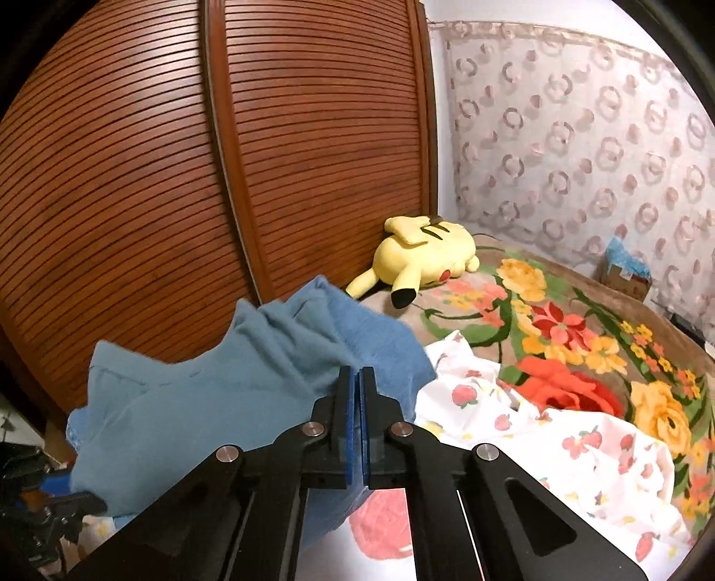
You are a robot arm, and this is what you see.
Find the distance between the yellow plush toy and the camera. Roughly is fine. Write numbers in words.
thirty inches
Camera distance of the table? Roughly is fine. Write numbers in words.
not found
How much farther off is pixel <330, 124> than pixel <273, 367>? Roughly is fine. Write numbers in words.
eighteen inches
